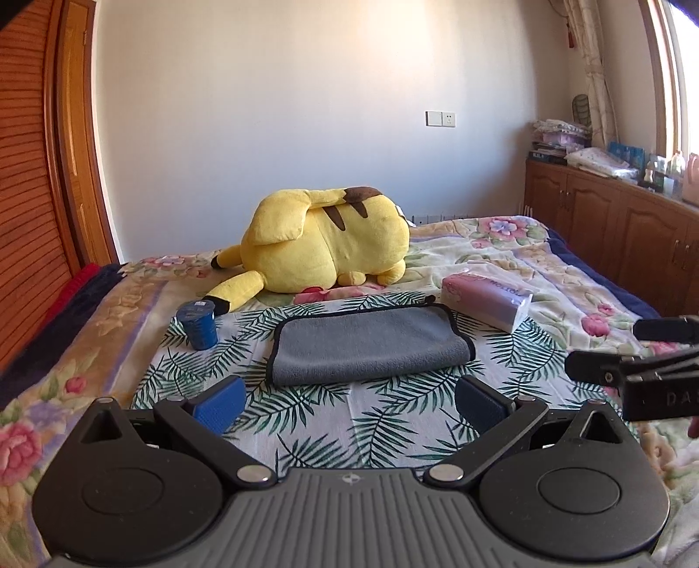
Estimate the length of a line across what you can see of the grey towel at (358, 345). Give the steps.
Physical span ≈ 28.3 cm
Endpoints: (272, 355), (462, 334)
Span in the image = √((462 - 272)² + (355 - 334)²) = 191 px
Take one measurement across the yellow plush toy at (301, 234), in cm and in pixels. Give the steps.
Physical span ≈ 21.1 cm
Endpoints: (293, 189), (311, 286)
Span in the image = √((311 - 293)² + (286 - 189)²) = 99 px
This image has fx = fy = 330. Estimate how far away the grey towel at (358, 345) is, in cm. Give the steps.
Depth = focal length · physical span / span in the image = 330 · 28.3 / 191 = 48.9 cm
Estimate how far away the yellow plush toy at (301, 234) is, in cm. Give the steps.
Depth = focal length · physical span / span in the image = 330 · 21.1 / 99 = 70.3 cm
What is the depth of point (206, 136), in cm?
135.5
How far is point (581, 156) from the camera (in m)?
1.193
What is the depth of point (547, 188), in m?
1.482
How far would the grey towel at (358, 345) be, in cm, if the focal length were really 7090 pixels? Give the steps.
Depth = focal length · physical span / span in the image = 7090 · 28.3 / 191 = 1050.5 cm
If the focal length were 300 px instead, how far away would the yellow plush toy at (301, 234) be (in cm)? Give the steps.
Depth = focal length · physical span / span in the image = 300 · 21.1 / 99 = 63.9 cm
